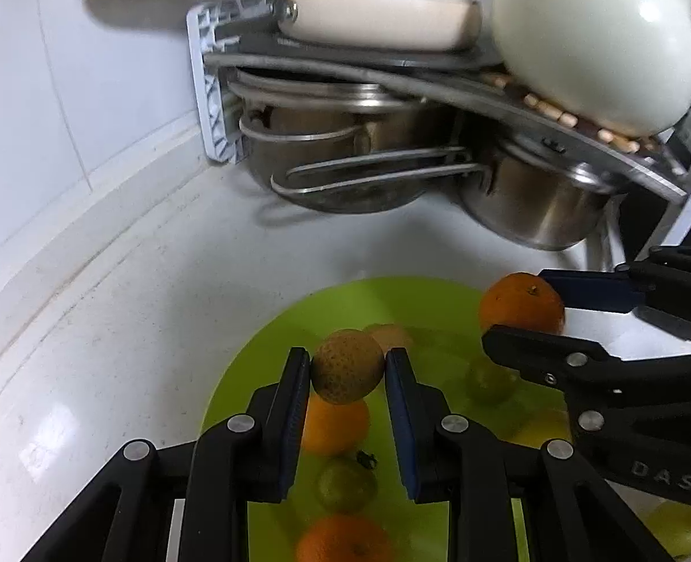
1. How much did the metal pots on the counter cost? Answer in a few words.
Can't tell from the photo.
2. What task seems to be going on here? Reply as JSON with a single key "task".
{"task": "using grippers to pick up or place fruit at a plate"}
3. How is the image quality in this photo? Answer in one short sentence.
The scene is clear enough to make out, but the image looks a little soft and grainy.
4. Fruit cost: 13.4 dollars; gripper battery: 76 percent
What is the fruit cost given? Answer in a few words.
13.4 dollars
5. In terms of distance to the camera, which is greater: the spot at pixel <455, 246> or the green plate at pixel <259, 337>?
The spot at pixel <455, 246>.
